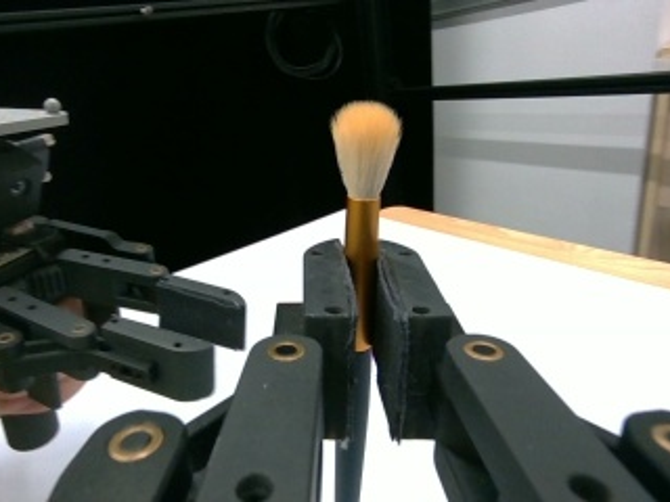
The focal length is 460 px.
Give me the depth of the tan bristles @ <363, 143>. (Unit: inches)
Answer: 3.4 inches.
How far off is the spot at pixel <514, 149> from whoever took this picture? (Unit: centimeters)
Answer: 158.1 centimeters.
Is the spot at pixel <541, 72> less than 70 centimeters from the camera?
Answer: No.
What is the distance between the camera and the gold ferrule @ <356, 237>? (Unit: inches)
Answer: 3.9 inches.
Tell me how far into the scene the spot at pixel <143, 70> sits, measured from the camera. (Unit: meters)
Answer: 1.244 meters.
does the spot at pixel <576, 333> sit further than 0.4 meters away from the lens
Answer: No.
